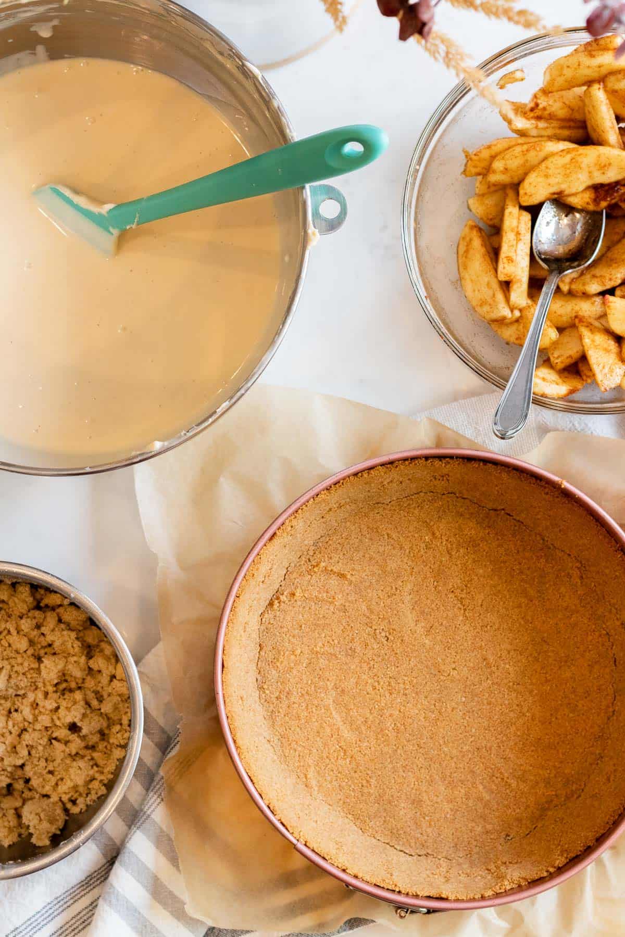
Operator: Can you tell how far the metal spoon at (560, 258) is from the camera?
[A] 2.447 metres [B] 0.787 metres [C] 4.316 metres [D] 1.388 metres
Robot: [B]
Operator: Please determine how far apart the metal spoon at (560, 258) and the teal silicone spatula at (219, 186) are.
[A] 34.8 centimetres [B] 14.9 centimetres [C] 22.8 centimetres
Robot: [C]
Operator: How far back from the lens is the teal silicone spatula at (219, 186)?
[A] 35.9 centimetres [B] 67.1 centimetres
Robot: [B]
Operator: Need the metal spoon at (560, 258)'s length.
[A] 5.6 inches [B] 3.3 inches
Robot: [A]
